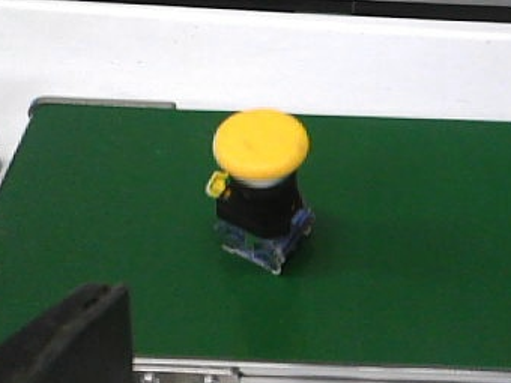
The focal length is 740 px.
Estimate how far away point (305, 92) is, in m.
0.515
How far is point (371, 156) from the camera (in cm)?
38.6
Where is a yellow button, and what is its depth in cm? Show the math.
Pixel: (260, 144)
Edges: (214, 145), (308, 145)
Apparent size = 308 − 214 = 94 px
Physical size ≈ 3.7 cm
Depth = focal length × physical size / apparent size = 740 × 3.7 / 94 = 29.1 cm
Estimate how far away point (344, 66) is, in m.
0.534
